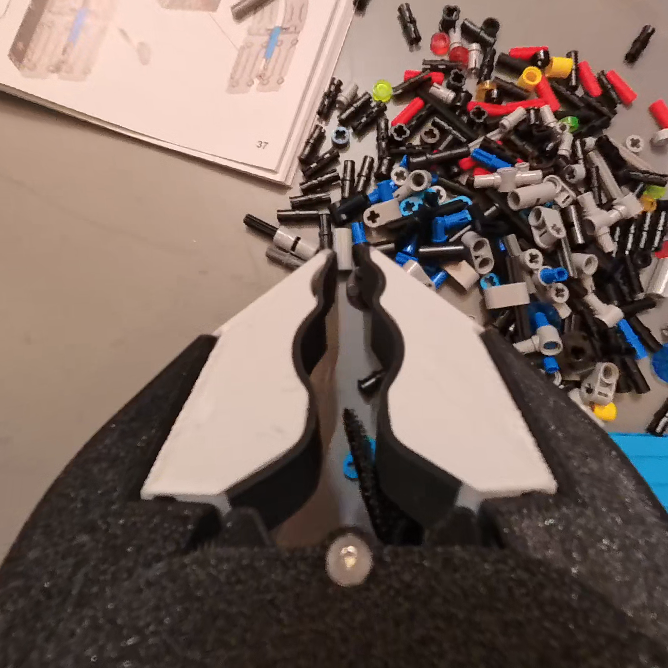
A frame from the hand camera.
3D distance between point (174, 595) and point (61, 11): 0.201 m
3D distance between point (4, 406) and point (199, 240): 0.090 m
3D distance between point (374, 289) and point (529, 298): 0.070 m
